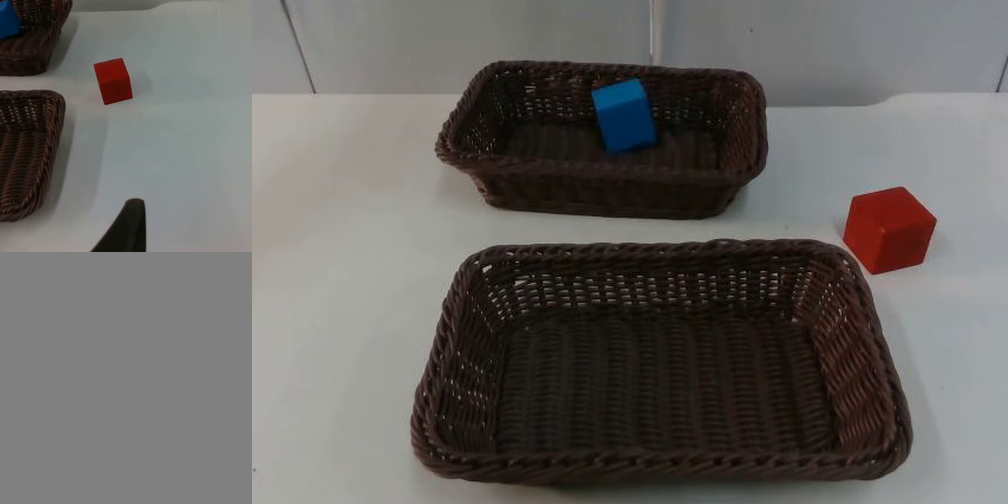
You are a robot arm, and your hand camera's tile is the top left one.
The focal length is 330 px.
1. depth from camera for the red cube at x=113, y=81
[inches]
roughly 20.2 inches
2. Confirm or deny: the red cube at x=113, y=81 is wider than 0.9 inches. (Y/N)
Y
